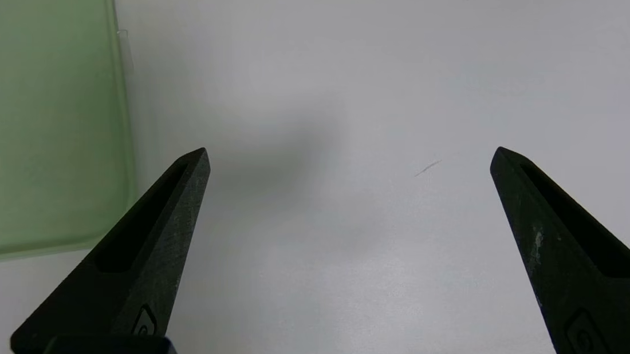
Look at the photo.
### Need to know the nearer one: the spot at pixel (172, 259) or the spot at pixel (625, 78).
The spot at pixel (172, 259)

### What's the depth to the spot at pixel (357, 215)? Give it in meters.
0.259 m

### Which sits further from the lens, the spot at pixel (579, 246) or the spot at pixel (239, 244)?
The spot at pixel (239, 244)

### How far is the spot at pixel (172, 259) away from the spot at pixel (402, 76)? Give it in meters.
0.224 m

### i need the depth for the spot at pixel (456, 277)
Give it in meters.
0.264 m

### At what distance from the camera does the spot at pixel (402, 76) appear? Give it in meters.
0.269 m

